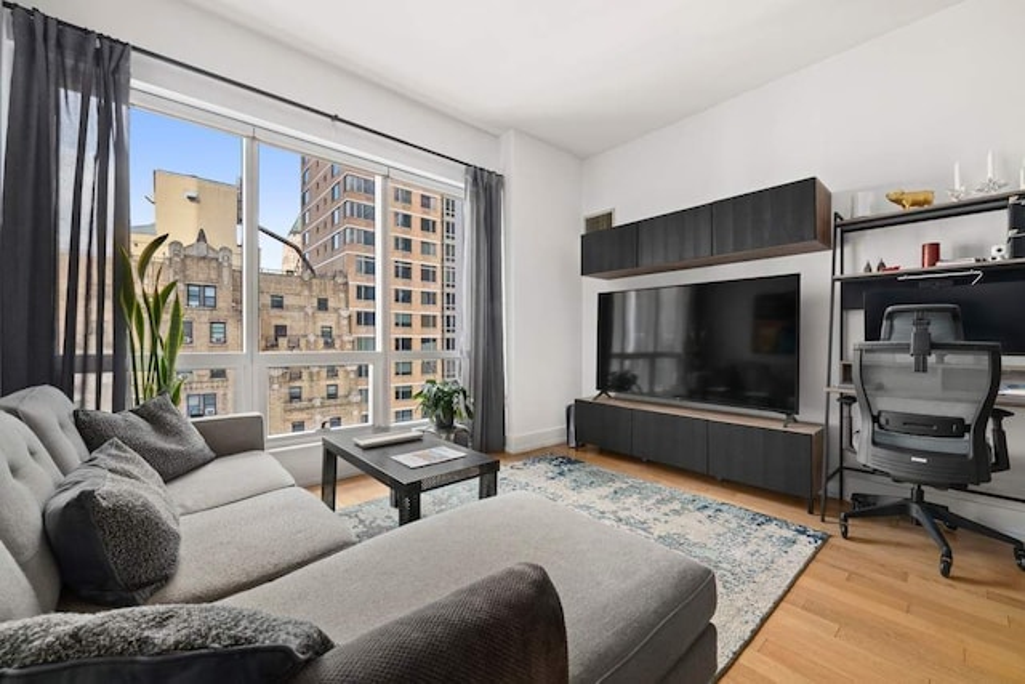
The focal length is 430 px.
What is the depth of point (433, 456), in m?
2.008
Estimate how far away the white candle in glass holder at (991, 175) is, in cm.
218.8
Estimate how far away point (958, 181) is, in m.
2.279
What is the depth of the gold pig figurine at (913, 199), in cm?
233.8
